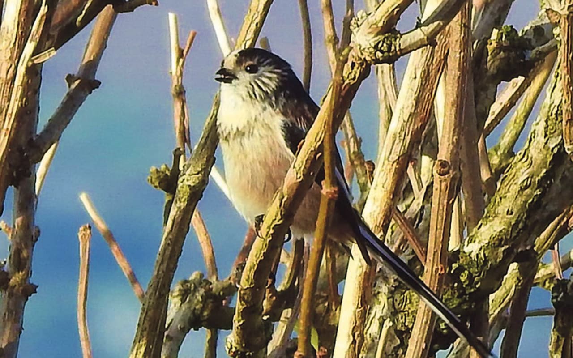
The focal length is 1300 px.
Prompt: Judging by the image, how wide do you think the thin twig at (446, 180) is?
Response: Roughly 0.8 cm.

